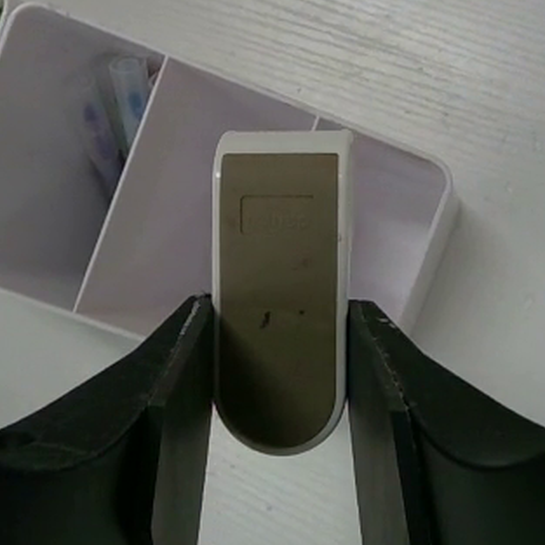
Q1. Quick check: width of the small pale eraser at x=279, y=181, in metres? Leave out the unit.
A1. 0.026

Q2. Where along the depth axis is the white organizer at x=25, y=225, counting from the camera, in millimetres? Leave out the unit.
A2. 259

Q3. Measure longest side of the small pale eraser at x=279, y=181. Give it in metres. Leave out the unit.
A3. 0.064

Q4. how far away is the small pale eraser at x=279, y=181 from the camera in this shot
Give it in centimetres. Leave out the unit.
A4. 13.7

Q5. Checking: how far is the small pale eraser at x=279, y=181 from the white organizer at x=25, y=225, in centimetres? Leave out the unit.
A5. 15.5

